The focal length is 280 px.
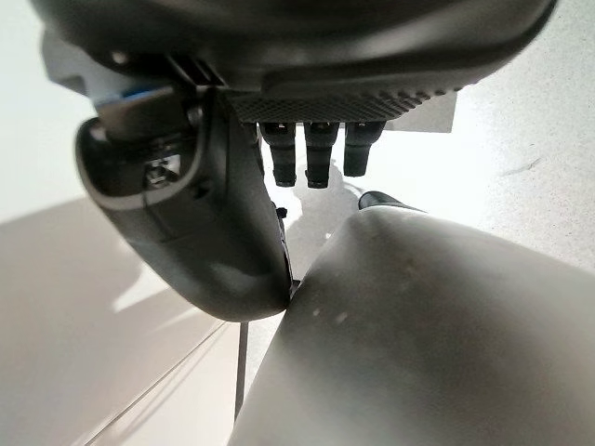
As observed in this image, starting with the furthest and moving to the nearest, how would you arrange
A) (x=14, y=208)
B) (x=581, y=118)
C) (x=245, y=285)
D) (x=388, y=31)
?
(x=581, y=118)
(x=14, y=208)
(x=245, y=285)
(x=388, y=31)

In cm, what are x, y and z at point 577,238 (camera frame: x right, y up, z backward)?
(58.0, -1.1, -57.5)

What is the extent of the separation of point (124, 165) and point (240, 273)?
0.03m

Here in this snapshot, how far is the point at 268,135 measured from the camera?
0.434 ft

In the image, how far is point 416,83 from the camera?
61 mm

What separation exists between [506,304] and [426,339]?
0.86 inches

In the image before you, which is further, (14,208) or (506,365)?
(14,208)

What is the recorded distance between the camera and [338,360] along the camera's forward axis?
6.5 centimetres

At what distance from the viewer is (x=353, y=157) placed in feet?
0.52

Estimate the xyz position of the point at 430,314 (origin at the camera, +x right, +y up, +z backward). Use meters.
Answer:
(0.033, -0.020, -0.069)

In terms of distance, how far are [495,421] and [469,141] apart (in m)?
0.68

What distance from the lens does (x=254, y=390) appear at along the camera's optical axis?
7.2cm

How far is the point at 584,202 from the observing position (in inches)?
22.13

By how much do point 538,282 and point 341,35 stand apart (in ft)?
0.25

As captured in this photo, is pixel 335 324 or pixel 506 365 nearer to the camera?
pixel 506 365

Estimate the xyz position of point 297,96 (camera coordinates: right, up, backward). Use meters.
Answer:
(0.000, 0.032, -0.066)

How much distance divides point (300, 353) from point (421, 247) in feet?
0.17

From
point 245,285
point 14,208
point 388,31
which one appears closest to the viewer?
point 388,31

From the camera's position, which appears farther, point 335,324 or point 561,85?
point 561,85

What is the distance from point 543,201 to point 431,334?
707 millimetres

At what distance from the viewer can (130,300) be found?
0.34m

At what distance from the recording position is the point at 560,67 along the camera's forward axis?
1.771 feet

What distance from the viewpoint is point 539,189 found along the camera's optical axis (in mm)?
576
